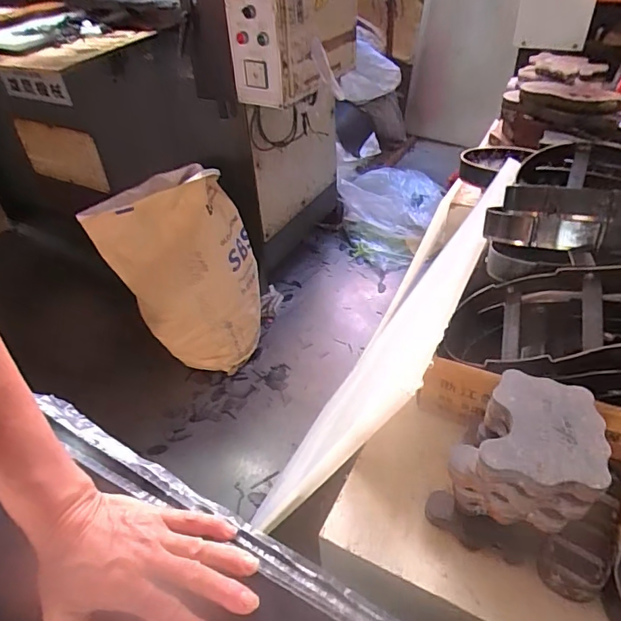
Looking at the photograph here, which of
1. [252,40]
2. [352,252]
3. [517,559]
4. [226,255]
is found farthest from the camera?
[352,252]

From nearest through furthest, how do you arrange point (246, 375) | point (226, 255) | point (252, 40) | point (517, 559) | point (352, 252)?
point (517, 559), point (252, 40), point (226, 255), point (246, 375), point (352, 252)

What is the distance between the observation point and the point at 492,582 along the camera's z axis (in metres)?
0.412

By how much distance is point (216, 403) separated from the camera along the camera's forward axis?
1463mm

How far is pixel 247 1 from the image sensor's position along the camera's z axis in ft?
3.889

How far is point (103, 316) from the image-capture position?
204.9 centimetres

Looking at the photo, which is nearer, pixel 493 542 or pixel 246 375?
pixel 493 542

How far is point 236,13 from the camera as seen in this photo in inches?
46.48

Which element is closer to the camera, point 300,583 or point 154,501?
point 300,583

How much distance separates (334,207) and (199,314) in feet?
3.280

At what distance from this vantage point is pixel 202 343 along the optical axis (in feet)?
4.764

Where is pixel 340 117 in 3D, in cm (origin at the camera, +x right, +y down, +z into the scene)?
(14.5, -93.1, 226.7)

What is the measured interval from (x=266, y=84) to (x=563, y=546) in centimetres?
120.7

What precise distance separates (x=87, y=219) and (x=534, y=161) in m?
1.081

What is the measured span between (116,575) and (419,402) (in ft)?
1.130

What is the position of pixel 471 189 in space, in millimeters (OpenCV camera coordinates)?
(284, -213, 829)

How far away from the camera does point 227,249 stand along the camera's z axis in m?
1.403

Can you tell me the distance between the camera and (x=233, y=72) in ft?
4.200

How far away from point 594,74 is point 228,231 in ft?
3.414

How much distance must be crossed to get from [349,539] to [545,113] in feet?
2.710

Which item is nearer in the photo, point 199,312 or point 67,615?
point 67,615

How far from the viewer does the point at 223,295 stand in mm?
1426

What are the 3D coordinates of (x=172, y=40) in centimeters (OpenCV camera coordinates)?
(-39.7, -77.7, 135.6)
